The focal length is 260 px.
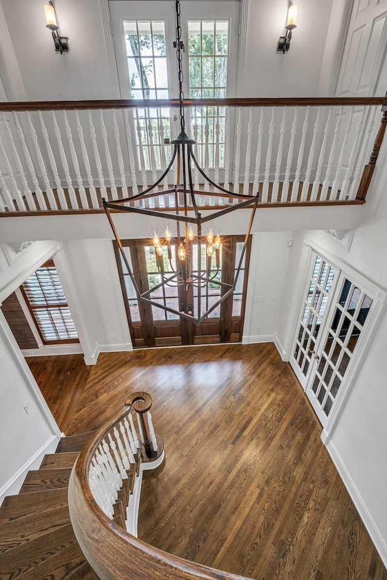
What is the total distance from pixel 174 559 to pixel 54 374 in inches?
176

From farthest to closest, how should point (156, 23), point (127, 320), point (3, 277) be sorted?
point (127, 320), point (156, 23), point (3, 277)

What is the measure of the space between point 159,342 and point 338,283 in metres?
3.11

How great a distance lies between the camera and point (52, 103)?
6.89 ft

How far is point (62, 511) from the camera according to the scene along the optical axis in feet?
6.66

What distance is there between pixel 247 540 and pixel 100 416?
7.41ft

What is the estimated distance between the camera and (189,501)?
2.75 m

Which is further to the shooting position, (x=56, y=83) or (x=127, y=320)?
(x=127, y=320)

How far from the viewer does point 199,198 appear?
285cm

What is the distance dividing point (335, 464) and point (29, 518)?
307 cm

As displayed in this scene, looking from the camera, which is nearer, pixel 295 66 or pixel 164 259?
pixel 295 66

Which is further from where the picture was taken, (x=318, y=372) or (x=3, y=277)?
(x=318, y=372)

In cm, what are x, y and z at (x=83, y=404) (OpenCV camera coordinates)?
(-162, 168, 387)

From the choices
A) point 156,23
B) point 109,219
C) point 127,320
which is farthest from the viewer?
point 127,320

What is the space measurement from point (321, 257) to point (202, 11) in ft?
10.6

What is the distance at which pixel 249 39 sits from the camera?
10.2ft

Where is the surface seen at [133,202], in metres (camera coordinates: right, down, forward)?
(-0.59, -0.86, 2.57)

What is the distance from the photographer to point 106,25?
298 centimetres

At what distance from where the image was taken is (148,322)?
4.62m

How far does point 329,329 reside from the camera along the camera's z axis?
3186 millimetres

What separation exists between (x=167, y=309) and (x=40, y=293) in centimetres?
369

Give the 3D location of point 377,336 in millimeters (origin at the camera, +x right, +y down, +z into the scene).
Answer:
(1685, 427, 2414)

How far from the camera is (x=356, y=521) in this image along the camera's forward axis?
2.58m
